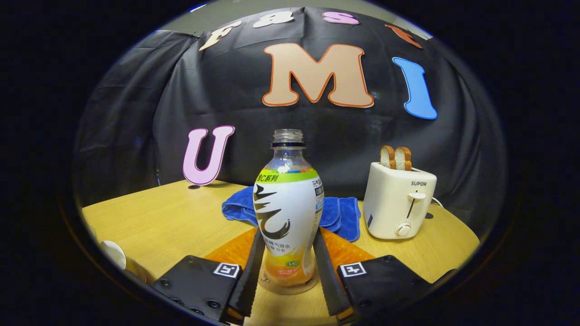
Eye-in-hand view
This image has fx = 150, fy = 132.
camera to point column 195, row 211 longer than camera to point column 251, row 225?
Yes
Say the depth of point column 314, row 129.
16.8in
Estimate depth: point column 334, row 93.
14.6in
